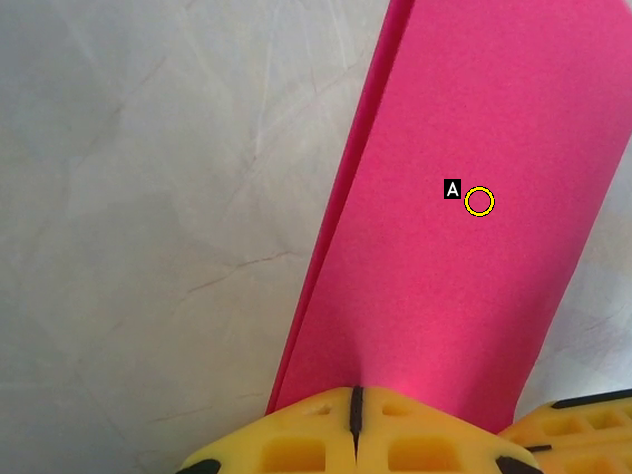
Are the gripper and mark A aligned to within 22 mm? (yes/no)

No

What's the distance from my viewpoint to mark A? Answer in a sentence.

The camera is 90 mm from mark A.

